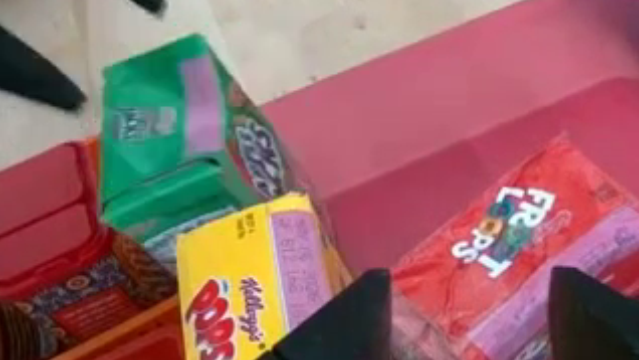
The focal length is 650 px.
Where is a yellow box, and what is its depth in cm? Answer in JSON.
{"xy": [262, 268], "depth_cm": 16.4}
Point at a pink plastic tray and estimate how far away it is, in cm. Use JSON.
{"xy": [613, 61], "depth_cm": 34.5}
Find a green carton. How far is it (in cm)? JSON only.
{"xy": [193, 165], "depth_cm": 19.7}
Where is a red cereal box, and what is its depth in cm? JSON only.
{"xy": [555, 218], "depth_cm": 16.3}
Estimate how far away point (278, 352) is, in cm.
7.4
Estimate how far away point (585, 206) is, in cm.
16.4
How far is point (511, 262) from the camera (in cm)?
15.7
